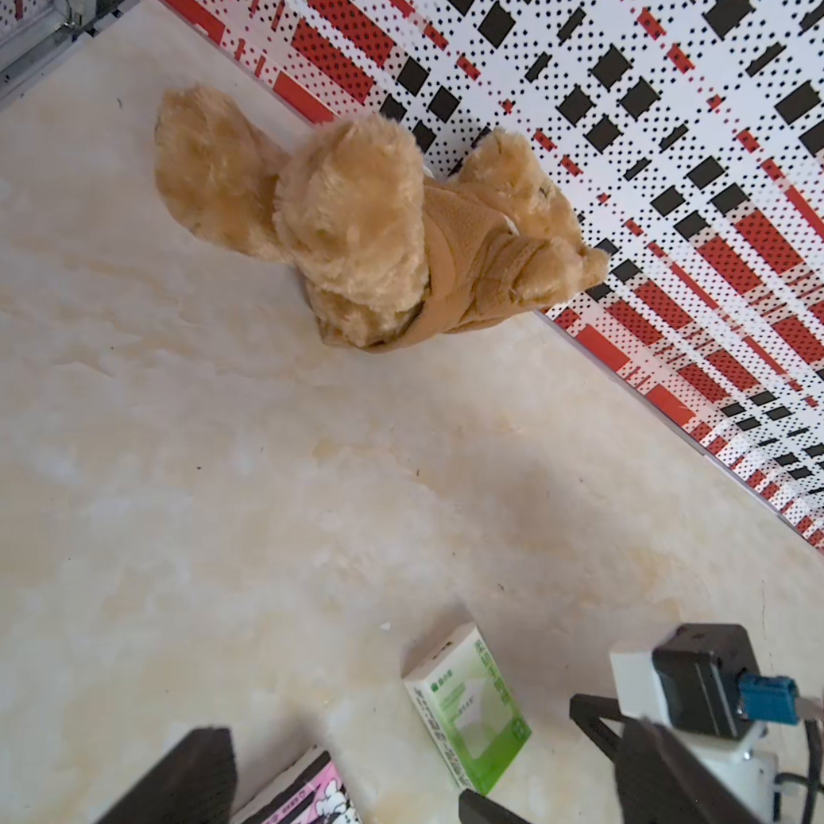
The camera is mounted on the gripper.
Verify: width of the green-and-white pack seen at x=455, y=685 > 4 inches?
No.
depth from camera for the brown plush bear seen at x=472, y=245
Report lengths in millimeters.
The camera is 329 millimeters from the brown plush bear seen at x=472, y=245.
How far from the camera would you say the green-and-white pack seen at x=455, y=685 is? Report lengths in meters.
About 0.316 meters from the camera.
